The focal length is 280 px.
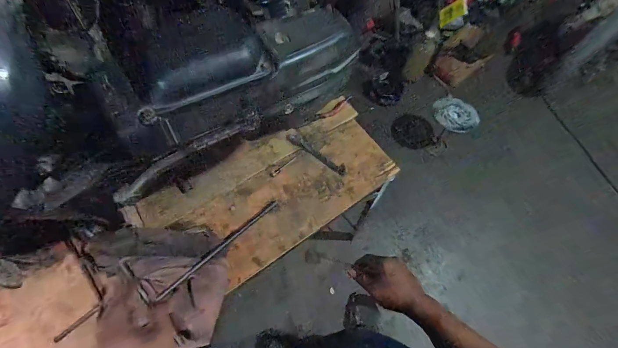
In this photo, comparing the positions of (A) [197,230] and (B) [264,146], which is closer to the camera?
(A) [197,230]

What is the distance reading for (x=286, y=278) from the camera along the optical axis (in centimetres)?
56.4

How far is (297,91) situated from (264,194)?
32.1cm

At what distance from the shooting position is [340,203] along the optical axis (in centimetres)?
63.2

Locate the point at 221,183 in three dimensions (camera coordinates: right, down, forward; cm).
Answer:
(-20.1, 2.3, 65.1)

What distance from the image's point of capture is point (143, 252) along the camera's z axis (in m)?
0.548

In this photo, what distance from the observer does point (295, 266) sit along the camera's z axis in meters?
0.572

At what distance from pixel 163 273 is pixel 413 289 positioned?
0.447 m

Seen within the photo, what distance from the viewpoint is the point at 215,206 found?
630mm

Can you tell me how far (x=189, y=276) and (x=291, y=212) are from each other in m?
0.231

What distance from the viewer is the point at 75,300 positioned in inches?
21.57

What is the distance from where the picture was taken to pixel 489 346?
0.370 metres

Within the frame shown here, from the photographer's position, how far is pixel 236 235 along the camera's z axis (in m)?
0.598

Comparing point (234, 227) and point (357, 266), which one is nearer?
point (357, 266)

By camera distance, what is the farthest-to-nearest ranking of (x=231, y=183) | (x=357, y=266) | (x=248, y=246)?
(x=231, y=183), (x=248, y=246), (x=357, y=266)

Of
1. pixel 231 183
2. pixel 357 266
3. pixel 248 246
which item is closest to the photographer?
pixel 357 266

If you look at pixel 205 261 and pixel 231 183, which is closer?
pixel 205 261

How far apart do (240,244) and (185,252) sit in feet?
0.360

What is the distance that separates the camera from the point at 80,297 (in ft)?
1.801

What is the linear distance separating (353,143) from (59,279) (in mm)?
678

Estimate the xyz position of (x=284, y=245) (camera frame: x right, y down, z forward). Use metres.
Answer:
(-0.052, 0.151, 0.601)

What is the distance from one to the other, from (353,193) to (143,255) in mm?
445

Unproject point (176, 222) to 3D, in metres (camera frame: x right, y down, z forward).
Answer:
(-0.279, 0.101, 0.597)
